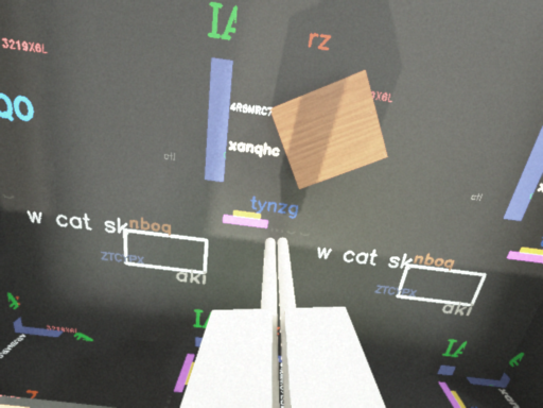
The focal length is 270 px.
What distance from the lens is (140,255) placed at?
0.455ft

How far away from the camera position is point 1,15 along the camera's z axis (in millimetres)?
107

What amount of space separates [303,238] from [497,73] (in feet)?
0.349

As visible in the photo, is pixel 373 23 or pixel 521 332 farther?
pixel 521 332

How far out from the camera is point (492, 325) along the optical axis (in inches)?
5.87

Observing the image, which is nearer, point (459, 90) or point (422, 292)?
point (459, 90)

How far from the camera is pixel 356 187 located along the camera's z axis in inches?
4.97

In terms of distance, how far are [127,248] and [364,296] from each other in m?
0.125

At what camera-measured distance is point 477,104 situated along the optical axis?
0.114m

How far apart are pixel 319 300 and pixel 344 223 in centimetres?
4.5

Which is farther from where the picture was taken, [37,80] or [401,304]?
[401,304]

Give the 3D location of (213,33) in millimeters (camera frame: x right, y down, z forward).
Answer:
(-23, -67, 108)

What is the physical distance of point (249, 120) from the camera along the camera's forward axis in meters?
0.118

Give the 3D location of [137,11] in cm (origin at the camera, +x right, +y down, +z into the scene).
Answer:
(-5.2, -7.5, 10.6)

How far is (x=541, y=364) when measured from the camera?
140 millimetres

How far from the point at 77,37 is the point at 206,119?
0.058 m

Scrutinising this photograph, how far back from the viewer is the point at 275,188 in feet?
0.416
